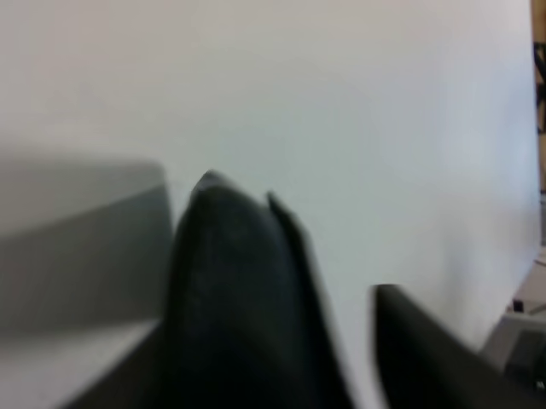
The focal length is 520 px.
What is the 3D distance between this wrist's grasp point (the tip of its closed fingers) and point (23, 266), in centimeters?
9.8

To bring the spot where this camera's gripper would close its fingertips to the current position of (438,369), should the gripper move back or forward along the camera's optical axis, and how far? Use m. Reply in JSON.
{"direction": "back", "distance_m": 0.039}

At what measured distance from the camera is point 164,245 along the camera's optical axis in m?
0.214

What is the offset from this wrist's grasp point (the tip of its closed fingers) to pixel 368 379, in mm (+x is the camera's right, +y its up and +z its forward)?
(62, -94, 247)

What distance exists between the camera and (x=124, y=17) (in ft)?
0.649

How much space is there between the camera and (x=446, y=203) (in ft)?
1.580

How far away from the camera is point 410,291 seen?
42.2 cm

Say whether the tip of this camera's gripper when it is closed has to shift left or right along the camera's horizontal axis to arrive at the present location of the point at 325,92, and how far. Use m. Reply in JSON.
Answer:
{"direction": "right", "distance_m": 0.026}

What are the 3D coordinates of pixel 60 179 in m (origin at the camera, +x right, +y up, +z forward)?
(-0.073, 0.009, 0.179)

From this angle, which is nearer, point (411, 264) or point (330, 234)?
point (330, 234)

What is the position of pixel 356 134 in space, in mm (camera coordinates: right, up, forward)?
(53, 47, 343)

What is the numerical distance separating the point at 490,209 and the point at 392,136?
267 millimetres

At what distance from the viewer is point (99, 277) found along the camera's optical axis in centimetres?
19.1

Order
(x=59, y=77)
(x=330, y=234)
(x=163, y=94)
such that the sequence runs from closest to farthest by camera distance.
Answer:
(x=59, y=77) → (x=163, y=94) → (x=330, y=234)

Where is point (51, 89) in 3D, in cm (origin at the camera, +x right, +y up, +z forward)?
(-7.5, 3.9, 17.6)

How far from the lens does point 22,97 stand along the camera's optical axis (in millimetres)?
168

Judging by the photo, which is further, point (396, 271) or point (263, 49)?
point (396, 271)

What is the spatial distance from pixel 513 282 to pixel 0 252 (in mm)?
659

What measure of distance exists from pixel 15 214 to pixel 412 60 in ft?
1.086

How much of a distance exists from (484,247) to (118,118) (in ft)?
1.592

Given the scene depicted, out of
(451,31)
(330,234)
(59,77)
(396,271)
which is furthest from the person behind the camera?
(451,31)

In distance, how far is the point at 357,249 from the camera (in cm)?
34.9

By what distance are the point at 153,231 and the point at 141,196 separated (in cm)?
1.5

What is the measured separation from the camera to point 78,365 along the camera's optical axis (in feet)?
0.610

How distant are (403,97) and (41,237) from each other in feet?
0.988

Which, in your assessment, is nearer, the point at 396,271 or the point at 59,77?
the point at 59,77

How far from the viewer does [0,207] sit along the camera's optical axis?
163 mm
